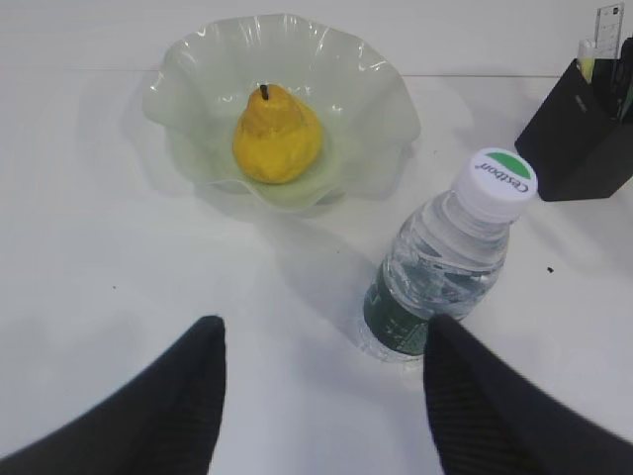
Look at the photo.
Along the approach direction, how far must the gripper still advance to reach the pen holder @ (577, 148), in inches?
About 12 in.
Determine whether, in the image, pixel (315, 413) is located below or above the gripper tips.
Below.
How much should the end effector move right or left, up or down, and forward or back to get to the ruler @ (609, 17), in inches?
9 in to the right, 3 in up, 13 in forward.
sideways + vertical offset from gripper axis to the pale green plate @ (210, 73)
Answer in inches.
4 in to the left, 2 in up.
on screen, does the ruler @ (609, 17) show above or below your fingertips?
Above.
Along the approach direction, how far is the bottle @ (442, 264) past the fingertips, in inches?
About 5 in.
